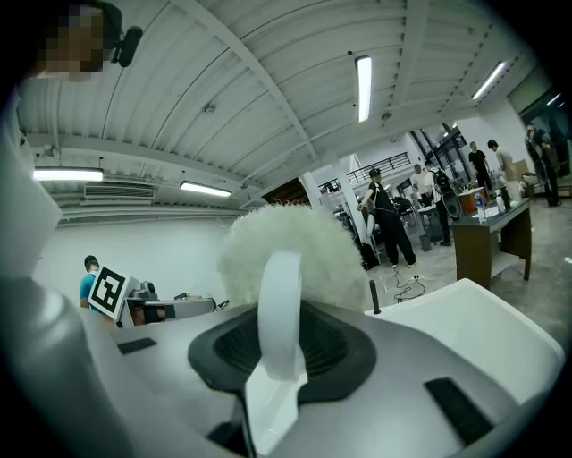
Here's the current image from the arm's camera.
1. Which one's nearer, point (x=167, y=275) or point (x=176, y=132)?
Point (x=176, y=132).
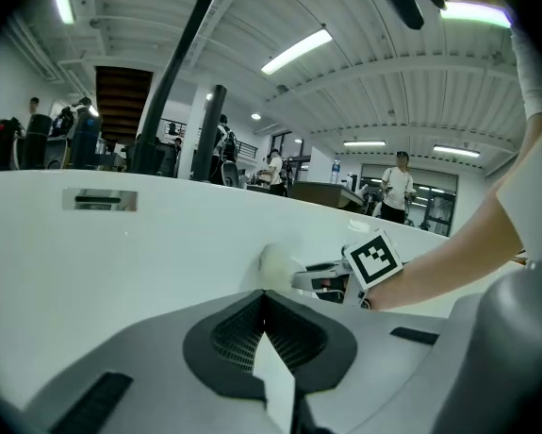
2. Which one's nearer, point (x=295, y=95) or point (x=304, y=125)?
Point (x=295, y=95).
